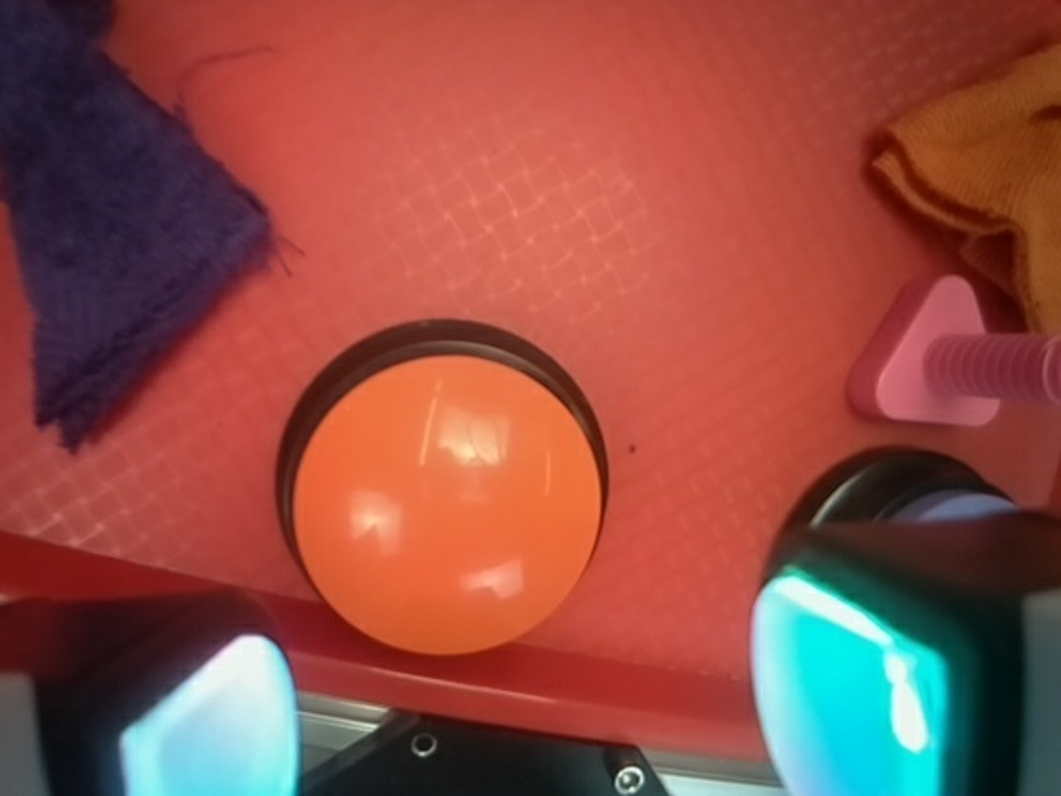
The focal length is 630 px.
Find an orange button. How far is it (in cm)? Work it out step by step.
Position in the image: (446, 488)
Opposite edges: (368, 634), (524, 373)
Span in the image = √((524 − 368)² + (634 − 373)²) = 304 px
True span ≈ 6.8 cm
Depth = focal length × true span / span in the image = 630 × 6.8 / 304 = 14.1 cm
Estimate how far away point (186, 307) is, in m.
0.142
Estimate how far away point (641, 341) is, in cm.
17.5
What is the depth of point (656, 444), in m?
0.179
